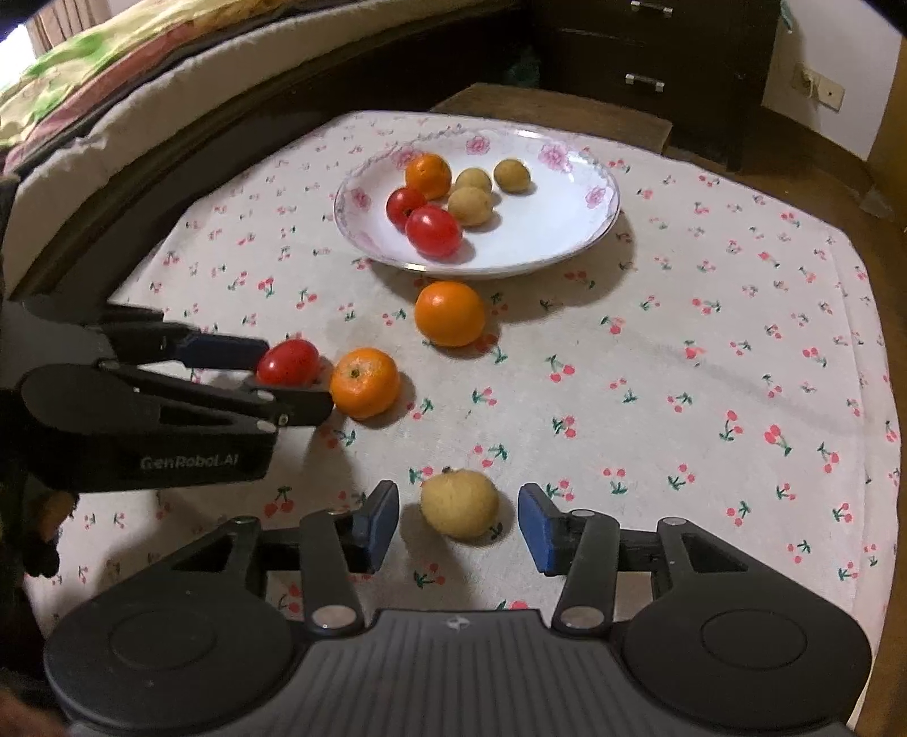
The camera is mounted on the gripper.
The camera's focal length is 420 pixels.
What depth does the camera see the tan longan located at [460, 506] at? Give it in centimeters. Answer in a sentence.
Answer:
It's 13.6 cm away.
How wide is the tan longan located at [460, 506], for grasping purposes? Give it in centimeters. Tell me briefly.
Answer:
Best guess: 2.8 cm.
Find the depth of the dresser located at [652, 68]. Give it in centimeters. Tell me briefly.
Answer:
About 67.1 cm from the camera.
